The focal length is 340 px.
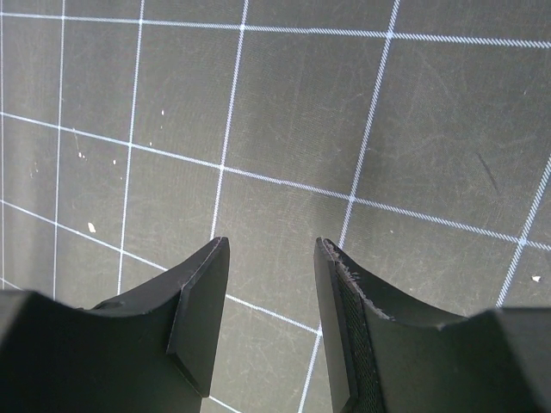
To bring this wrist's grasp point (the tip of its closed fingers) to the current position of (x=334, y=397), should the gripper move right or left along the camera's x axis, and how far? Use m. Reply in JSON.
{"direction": "right", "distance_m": 0.021}

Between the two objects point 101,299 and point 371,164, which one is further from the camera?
point 101,299

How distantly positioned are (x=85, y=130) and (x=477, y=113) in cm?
34.4

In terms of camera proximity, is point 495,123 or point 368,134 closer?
point 495,123

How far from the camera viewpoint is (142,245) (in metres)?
0.33

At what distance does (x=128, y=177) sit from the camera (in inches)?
12.73

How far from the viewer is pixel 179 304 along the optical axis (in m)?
0.08

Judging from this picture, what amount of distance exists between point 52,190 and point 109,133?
11.3 centimetres

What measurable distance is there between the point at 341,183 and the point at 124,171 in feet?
0.69

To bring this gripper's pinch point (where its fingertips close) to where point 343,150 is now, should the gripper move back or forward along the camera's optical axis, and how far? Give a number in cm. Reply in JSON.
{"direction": "forward", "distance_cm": 8.5}

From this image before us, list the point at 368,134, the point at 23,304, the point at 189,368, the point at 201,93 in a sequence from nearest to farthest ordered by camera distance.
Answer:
the point at 23,304 → the point at 189,368 → the point at 368,134 → the point at 201,93

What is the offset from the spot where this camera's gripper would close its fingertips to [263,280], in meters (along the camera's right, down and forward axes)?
(-0.008, 0.042, 0.126)

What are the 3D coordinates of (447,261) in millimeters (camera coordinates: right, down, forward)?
(110, 36, 217)

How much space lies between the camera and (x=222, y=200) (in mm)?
282

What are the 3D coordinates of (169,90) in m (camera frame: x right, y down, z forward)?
(-0.093, -0.100, 0.290)

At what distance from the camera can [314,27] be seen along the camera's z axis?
23.1 centimetres

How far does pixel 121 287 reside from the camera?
34.8 cm

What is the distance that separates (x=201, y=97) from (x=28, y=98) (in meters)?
0.23

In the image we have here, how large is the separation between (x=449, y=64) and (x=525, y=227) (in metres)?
0.11

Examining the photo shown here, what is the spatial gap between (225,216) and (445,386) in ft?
0.81

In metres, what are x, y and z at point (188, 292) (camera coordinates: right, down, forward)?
(-0.022, 0.021, 0.082)

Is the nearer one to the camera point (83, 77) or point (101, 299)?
point (83, 77)

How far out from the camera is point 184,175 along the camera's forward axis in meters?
0.29

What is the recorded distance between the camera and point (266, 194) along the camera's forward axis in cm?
26.4

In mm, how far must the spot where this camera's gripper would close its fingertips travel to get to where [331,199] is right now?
105

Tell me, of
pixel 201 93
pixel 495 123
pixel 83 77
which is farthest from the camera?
pixel 83 77

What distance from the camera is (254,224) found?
0.893ft
